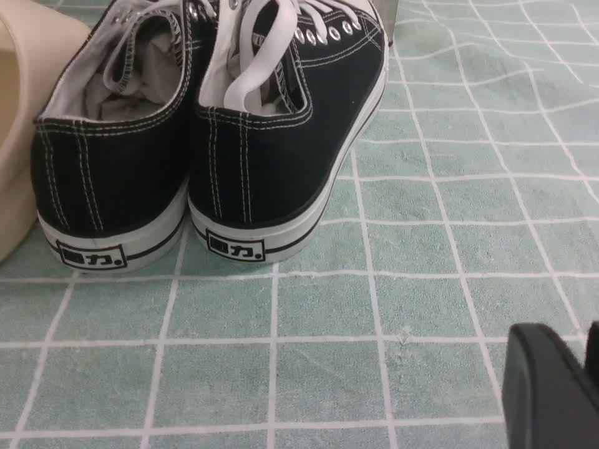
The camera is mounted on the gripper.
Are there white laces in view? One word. Yes
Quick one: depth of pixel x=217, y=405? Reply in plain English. Its depth is about 9.3 inches.
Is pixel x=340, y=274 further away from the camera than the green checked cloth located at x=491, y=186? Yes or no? no
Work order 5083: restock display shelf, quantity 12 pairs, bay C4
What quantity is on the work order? 12 pairs
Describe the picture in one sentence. A pair of black canvas sneakers with white soles and laces sits on a green cloth with a white grid pattern, with a rounded beige object at the left and a dark gripper part at the lower right.
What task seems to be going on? A gripper seems to be handling or arranging items on a cloth-covered surface.
